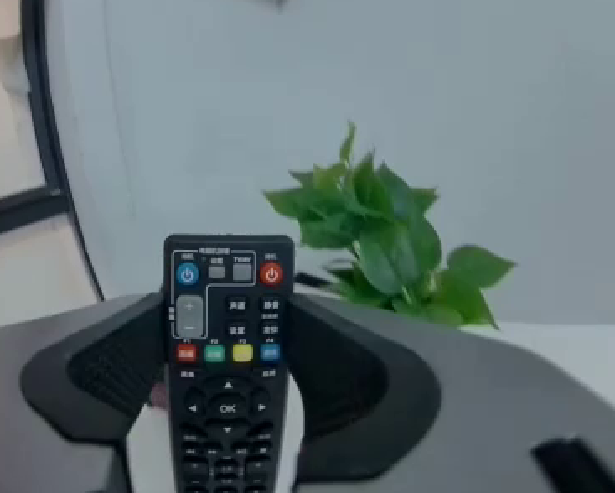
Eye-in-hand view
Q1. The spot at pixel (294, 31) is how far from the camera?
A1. Approximately 0.927m.

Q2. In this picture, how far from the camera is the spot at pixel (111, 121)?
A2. That's 0.424m.

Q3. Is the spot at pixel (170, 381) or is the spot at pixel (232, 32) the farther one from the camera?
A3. That would be the spot at pixel (232, 32).

